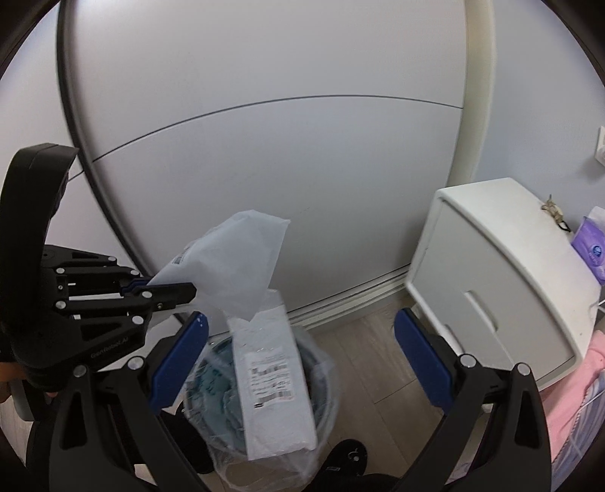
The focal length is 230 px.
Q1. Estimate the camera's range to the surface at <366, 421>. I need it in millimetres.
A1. The depth is 501 millimetres.

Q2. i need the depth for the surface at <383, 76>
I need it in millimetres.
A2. 301 millimetres or so.

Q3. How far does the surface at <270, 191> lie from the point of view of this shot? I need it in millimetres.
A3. Roughly 385 millimetres from the viewpoint.

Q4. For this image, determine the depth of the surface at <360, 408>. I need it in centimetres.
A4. Approximately 53.0 centimetres.

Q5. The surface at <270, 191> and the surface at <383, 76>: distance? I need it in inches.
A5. It's about 11.6 inches.

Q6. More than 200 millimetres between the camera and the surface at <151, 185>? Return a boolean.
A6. true

